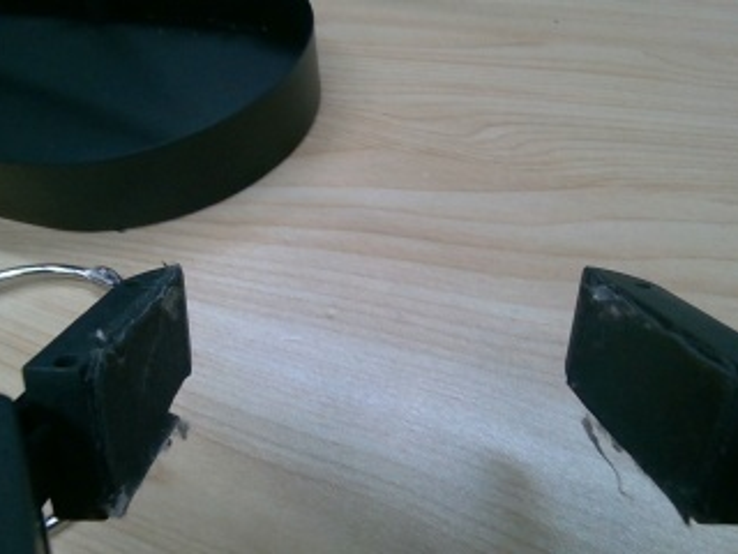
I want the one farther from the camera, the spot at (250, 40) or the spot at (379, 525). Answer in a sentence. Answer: My answer is the spot at (250, 40).
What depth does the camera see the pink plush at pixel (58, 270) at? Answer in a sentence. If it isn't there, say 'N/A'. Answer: N/A
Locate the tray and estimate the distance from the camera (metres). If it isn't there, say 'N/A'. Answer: (134, 197), 0.162 metres
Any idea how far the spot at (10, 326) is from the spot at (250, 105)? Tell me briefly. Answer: Estimated: 0.104 metres.
